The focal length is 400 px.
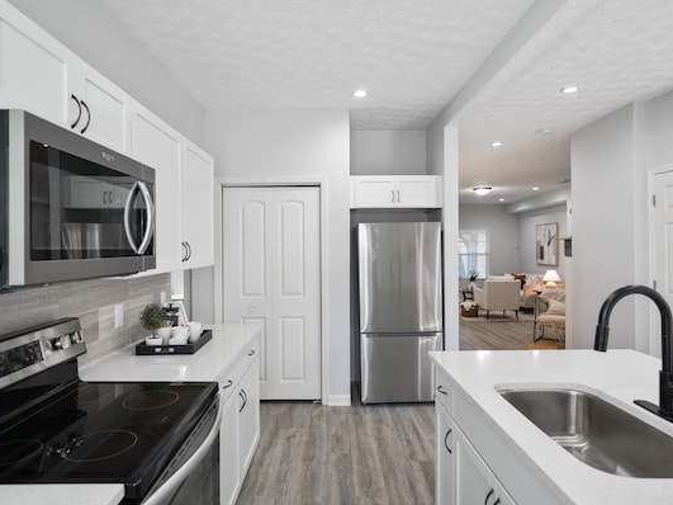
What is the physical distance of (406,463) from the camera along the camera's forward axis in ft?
8.40

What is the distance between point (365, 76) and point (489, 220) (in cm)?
939

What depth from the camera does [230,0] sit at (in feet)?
6.37

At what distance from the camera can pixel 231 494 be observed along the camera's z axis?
1979 millimetres

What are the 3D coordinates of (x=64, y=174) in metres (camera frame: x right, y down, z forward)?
(-0.77, -0.22, 1.12)

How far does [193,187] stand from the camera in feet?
8.18

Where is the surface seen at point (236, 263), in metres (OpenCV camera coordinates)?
(-0.88, 0.09, 3.48)

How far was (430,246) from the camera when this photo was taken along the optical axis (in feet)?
11.5

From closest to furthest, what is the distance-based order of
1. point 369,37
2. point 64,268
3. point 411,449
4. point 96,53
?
point 64,268 < point 96,53 < point 369,37 < point 411,449

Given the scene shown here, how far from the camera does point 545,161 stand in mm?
5697

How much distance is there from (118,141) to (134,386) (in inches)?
39.0

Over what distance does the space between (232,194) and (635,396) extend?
3.03 m

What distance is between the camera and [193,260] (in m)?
2.46

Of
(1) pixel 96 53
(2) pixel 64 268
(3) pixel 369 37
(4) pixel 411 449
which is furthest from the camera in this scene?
(4) pixel 411 449

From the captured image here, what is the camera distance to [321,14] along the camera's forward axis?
206 cm

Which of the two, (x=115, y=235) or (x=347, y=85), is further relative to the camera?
(x=347, y=85)

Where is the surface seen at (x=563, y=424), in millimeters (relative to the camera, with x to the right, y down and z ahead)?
(855, 648, 1519)

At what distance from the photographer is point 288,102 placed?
328 cm

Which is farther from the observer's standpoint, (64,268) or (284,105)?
(284,105)

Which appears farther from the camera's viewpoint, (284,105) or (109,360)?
(284,105)

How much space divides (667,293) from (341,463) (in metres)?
2.93

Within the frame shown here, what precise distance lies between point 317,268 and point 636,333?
2747 millimetres

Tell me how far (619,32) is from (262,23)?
6.49ft
